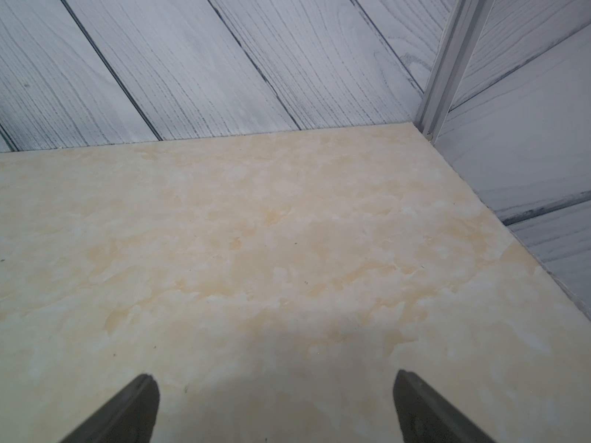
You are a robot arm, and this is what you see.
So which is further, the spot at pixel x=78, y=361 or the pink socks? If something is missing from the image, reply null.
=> null
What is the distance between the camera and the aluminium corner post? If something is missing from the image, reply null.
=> Depth: 0.367 meters.
